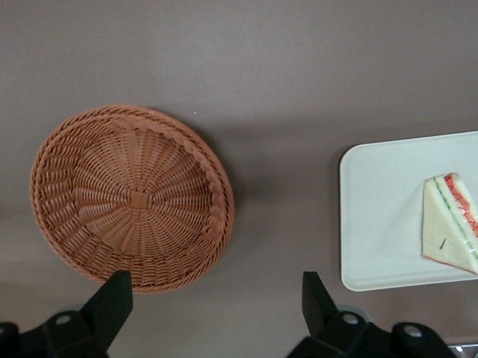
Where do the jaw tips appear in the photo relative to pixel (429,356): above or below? Above
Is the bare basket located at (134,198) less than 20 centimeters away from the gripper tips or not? No
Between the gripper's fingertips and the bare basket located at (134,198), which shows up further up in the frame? The bare basket located at (134,198)
